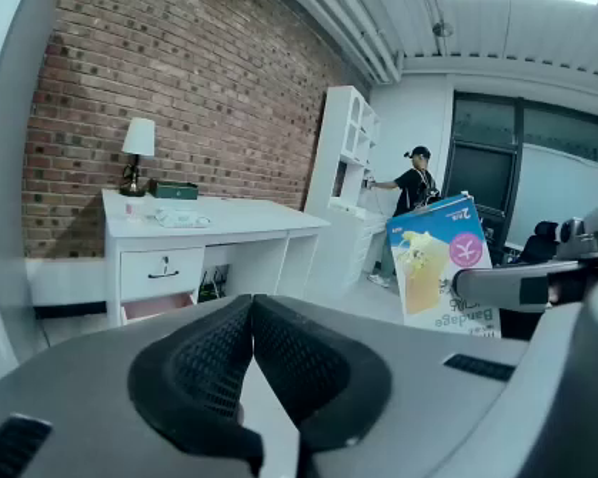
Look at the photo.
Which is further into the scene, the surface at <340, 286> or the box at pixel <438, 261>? the surface at <340, 286>
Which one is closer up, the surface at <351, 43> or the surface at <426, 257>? the surface at <426, 257>
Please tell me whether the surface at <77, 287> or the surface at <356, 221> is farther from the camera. the surface at <356, 221>
